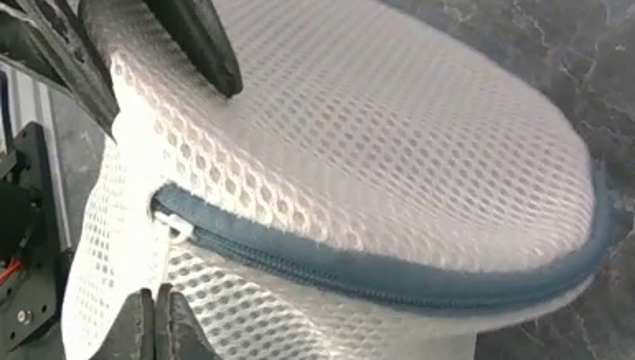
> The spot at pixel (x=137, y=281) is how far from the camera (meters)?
0.152 meters
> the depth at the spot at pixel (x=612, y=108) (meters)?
0.315 meters
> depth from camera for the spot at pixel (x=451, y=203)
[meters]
0.173 meters
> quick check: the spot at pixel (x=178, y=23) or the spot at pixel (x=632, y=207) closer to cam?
the spot at pixel (x=178, y=23)
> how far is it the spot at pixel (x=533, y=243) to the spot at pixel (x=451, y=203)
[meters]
0.023 meters
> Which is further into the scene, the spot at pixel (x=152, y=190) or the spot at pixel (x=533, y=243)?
the spot at pixel (x=533, y=243)
